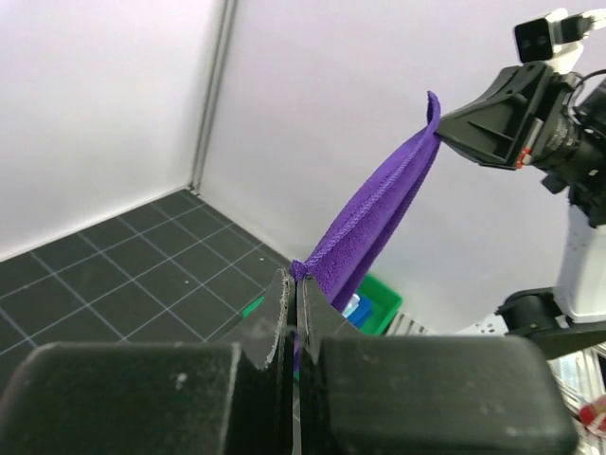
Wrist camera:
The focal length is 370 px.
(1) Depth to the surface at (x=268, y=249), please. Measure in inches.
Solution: about 40.6 in
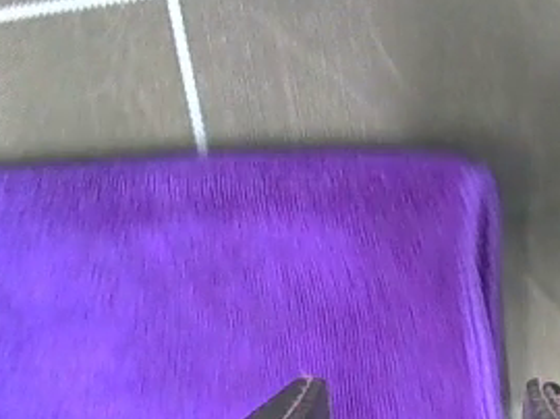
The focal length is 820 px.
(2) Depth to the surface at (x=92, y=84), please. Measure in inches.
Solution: about 8.4 in
